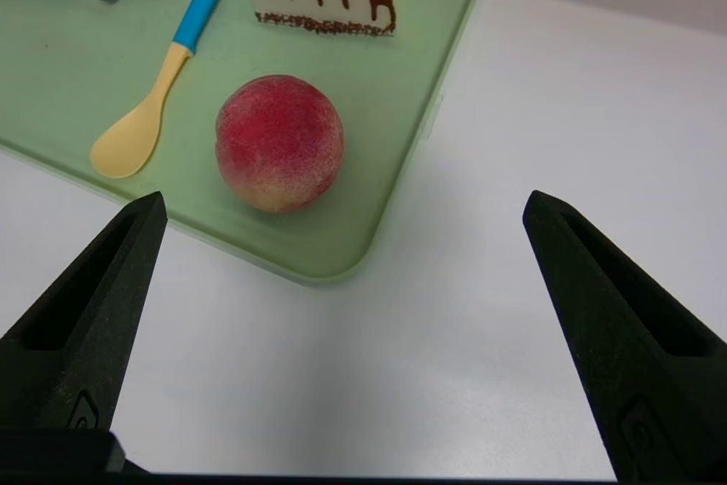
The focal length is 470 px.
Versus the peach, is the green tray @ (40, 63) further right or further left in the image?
Left
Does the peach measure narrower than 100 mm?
Yes
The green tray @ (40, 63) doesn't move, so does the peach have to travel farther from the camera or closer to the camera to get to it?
Farther
